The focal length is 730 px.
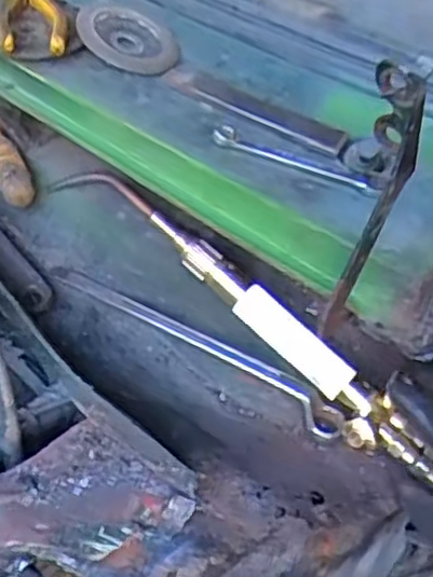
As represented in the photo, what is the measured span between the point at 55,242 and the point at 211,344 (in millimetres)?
151

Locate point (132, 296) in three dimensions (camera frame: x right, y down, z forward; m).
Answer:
(-0.064, 0.006, 0.549)

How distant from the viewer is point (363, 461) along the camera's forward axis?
1.701ft

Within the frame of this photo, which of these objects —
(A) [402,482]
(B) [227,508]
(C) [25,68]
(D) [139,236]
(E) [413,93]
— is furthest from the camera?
(D) [139,236]

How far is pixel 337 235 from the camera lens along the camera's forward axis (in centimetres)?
47.7

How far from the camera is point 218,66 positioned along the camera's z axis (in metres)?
0.589

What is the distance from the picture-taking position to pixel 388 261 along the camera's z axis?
47.3 centimetres

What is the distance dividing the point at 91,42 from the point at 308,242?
22.8 centimetres

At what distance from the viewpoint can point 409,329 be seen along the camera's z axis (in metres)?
0.477

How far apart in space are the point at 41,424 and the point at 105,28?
12.12 inches

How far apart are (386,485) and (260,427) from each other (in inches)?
3.76

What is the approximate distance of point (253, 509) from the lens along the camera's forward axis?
1.376ft

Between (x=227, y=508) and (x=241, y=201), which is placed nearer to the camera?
(x=227, y=508)

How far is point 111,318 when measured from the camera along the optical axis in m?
0.533

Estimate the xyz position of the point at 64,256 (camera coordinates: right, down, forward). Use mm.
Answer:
(-118, -25, 561)

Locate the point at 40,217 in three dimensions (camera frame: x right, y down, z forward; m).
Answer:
(-0.141, -0.057, 0.581)

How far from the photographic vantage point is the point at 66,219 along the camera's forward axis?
582mm

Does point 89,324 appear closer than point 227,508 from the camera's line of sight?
No

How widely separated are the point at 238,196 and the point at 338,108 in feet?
0.420

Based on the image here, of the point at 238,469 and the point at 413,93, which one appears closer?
the point at 413,93

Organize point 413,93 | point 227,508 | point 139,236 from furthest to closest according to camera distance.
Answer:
point 139,236 > point 227,508 > point 413,93

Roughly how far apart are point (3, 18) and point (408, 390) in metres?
0.386

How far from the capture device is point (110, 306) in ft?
1.763
